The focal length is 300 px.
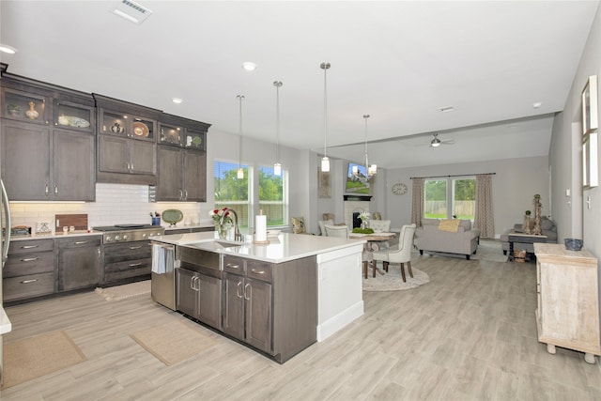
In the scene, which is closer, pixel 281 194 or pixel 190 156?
pixel 190 156

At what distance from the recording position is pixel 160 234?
5027mm

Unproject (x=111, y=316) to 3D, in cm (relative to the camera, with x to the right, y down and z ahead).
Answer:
(-225, 137, 353)

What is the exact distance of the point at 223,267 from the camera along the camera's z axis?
293 cm

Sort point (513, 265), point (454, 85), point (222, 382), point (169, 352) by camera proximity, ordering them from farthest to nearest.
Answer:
point (513, 265) → point (454, 85) → point (169, 352) → point (222, 382)

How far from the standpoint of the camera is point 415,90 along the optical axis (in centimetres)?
411

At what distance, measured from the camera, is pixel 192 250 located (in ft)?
10.9

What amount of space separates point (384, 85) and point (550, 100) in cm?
274

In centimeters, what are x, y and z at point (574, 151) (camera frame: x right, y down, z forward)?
(361, -64, 392)

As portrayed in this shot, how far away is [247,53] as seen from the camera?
313 centimetres

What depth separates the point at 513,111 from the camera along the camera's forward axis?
5.05 m

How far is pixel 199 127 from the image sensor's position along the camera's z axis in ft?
19.5

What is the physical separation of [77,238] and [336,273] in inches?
148

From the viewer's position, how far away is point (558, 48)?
9.98ft

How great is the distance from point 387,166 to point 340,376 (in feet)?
35.9

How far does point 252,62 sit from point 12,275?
157 inches

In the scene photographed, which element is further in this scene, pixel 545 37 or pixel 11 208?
pixel 11 208

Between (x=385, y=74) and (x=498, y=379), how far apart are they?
10.6 feet

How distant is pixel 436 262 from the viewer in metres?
6.46

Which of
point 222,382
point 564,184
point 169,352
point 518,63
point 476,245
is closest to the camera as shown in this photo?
point 222,382

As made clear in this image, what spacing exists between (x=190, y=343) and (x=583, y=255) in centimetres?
363

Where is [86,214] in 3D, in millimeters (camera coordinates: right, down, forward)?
(-3420, 225, 4758)

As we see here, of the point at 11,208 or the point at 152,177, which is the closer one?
the point at 11,208
